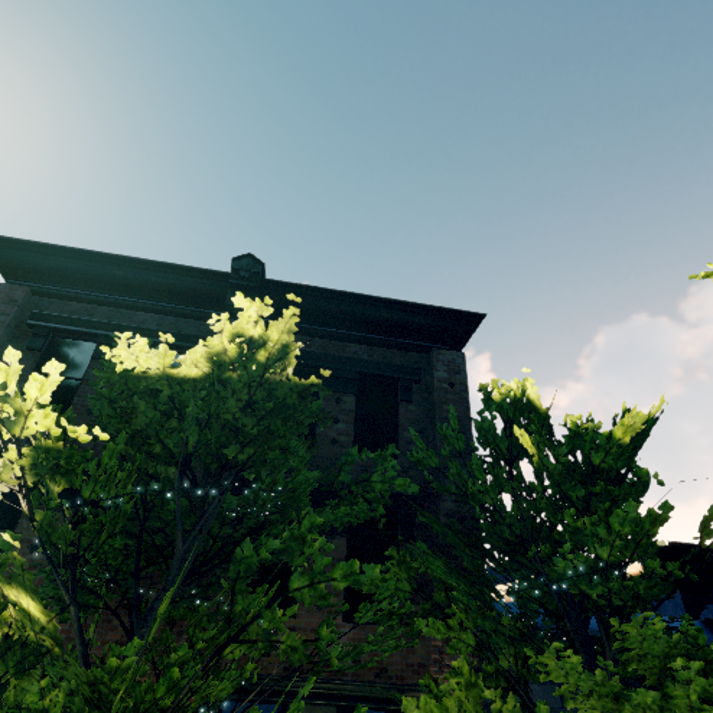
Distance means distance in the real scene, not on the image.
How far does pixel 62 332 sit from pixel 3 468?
701 cm

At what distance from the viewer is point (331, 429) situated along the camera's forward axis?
9.95m

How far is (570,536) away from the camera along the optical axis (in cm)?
534

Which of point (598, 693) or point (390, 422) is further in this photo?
point (390, 422)

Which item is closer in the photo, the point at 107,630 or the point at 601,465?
the point at 601,465

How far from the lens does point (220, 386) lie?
18.8ft

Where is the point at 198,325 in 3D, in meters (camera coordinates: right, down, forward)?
(-3.68, -0.72, 10.67)

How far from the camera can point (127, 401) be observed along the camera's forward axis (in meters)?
5.68

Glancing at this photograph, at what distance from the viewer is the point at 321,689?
748 cm

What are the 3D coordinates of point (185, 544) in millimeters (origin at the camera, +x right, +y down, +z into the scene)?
(-1977, 2171, 5408)

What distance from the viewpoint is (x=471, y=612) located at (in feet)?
20.0

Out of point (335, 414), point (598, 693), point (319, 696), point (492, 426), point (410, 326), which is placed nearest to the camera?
point (598, 693)

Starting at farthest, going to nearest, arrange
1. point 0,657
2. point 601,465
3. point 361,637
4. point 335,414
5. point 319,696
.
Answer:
1. point 335,414
2. point 361,637
3. point 319,696
4. point 601,465
5. point 0,657

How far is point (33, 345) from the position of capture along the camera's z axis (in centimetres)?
961

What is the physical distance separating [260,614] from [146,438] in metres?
2.78

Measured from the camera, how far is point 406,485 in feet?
23.4

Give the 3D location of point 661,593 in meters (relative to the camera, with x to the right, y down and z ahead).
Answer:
(3.19, 2.48, 4.98)

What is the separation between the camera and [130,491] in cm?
520

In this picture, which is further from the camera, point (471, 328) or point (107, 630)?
point (471, 328)

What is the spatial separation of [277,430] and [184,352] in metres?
5.04

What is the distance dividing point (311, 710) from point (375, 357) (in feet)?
22.0

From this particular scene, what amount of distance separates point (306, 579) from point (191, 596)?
2965 millimetres

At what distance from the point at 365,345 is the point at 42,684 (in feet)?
28.4
